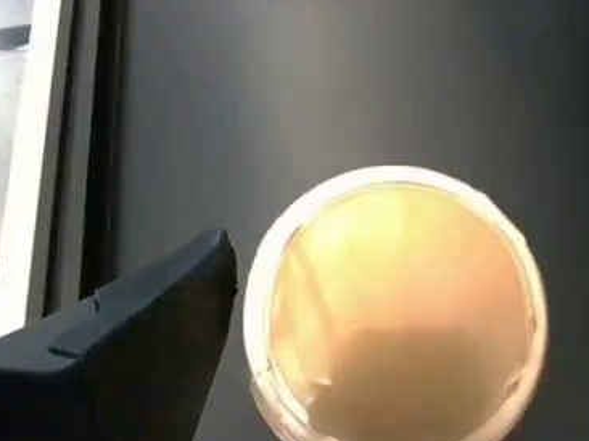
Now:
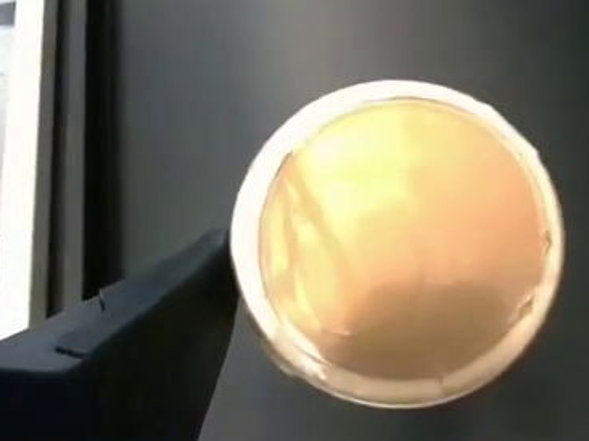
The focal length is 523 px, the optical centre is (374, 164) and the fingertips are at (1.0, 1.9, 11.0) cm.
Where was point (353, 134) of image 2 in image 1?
[353, 214]
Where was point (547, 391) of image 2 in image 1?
out of view
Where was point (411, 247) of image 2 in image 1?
[401, 323]
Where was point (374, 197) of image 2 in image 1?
[370, 273]
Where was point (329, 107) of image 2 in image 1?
[337, 188]
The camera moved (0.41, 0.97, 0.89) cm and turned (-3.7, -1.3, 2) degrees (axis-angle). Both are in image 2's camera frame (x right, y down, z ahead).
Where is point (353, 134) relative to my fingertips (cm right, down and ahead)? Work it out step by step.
Same point in image 1: (353, 214)
Lens distortion: small
Corrected for the turn = (353, 214) rotated by (3.7, 1.3, -2) degrees = (366, 181)
Shift in y = 181 − 134 = 47 px
Pixels from centre = 181 − 164 = 17 px
Depth = (focal length × move down − pixels from centre × move ahead) ÷ shift = (523 × 0.97 − 17 × 0.89) ÷ 47 = (507.31 − 15.13) ÷ 47 = 492.18 ÷ 47 = 10.5 cm
Right of the camera = (x − centre x) × depth ÷ focal length = (353 − 374) × 10.5 ÷ 523 = -0.4 cm
Down from the camera = (y − centre y) × depth ÷ focal length = (134 − 164) × 10.5 ÷ 523 = -0.6 cm
From the fingertips = (right, down, depth) − fingertips = (-0.4, -0.6, 10.5) − (1.0, 1.9, 11.0) = (-1.4, -2.5, -0.5) cm
Would the fingertips close on that exact spot? no
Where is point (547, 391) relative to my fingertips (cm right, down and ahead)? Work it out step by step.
Same point in image 1: out of view, so can't triangulate
Estimated depth ≈ 18.6 cm
Right of the camera = (x − centre x) × depth ÷ focal length = (547 − 374) × 18.6 ÷ 523 = 6.2 cm
Down from the camera = (y − centre y) × depth ÷ focal length = (391 − 164) × 18.6 ÷ 523 = 8.1 cm
From the fingertips = (right, down, depth) − fingertips = (6.2, 8.1, 18.6) − (1.0, 1.9, 11.0) = (5.2, 6.2, 7.6) cm
Would the fingertips close on that exact spot? no
